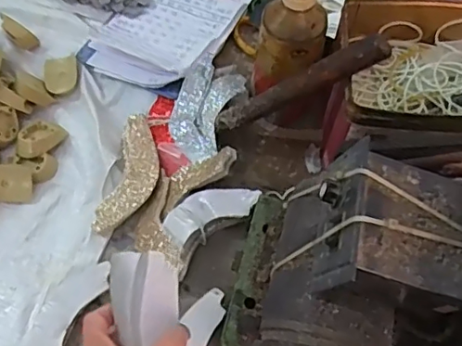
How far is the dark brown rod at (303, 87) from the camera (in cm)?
52.2
